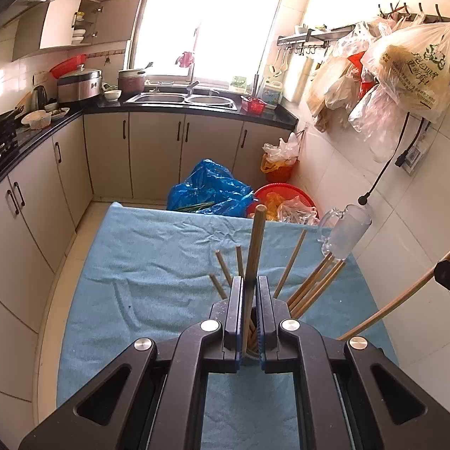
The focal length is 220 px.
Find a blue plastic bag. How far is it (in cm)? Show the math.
Location: (209, 189)
Edge pixels: (179, 183), (253, 191)
Apparent size = sqrt((253 - 179)^2 + (191 - 183)^2) = 74 px
True size: about 29.1 cm
Distance = focal length * true size / apparent size = 220 * 29.1 / 74 = 86.5 cm
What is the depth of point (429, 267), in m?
0.444
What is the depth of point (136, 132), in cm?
115.6
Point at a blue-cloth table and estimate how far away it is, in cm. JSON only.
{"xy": [160, 259], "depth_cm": 43.6}
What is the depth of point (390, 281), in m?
0.579
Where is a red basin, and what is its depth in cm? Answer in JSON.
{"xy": [285, 193], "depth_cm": 101.7}
